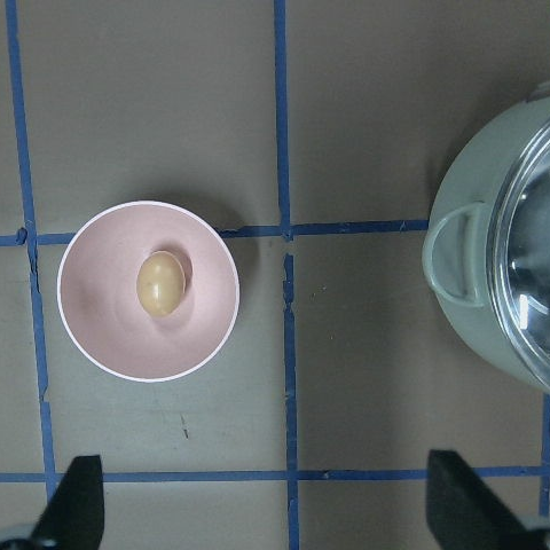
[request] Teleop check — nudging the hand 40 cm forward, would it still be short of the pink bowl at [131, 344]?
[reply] No
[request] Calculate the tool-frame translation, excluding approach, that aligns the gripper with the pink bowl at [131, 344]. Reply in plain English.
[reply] In the gripper's frame, pointing the fingers straight at the pink bowl at [131, 344] calls for a shift of 9.2 cm to the left and 3.6 cm down.
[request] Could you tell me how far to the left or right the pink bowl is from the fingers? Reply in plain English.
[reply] The left/right displacement of the pink bowl relative to the tool tip is 9.2 cm to the left.
